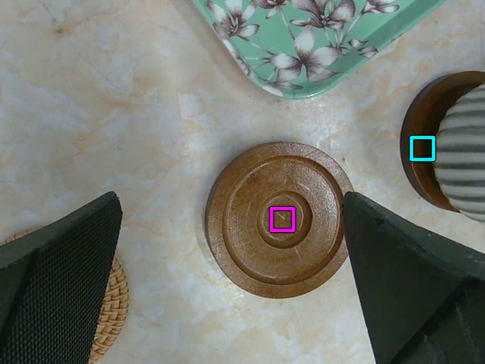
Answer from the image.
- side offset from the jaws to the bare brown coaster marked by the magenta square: right by 3.6 centimetres
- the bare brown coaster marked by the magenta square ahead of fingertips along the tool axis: 5.6 centimetres
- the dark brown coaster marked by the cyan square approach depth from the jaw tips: 10.4 centimetres
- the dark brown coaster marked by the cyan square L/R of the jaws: right
